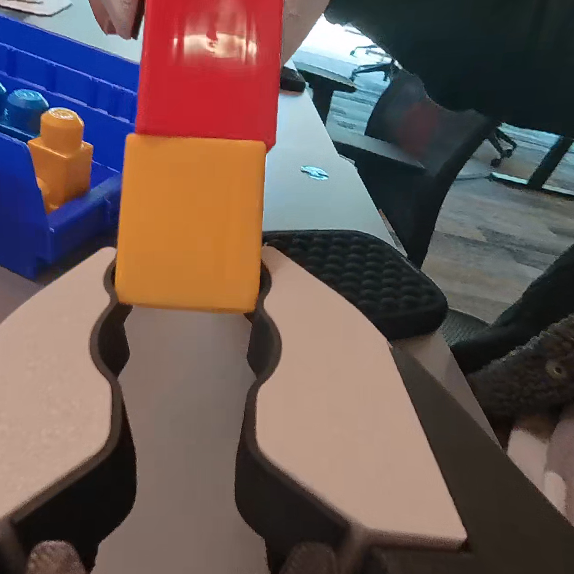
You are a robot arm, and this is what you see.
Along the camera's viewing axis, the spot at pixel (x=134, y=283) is 102mm out.
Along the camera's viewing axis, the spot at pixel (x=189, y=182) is 106mm out.
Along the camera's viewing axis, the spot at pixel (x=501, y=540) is 68mm out.
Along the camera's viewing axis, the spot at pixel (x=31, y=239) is 282mm out.
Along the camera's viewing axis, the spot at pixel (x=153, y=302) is 103mm out.
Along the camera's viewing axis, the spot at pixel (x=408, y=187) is 1066mm out.
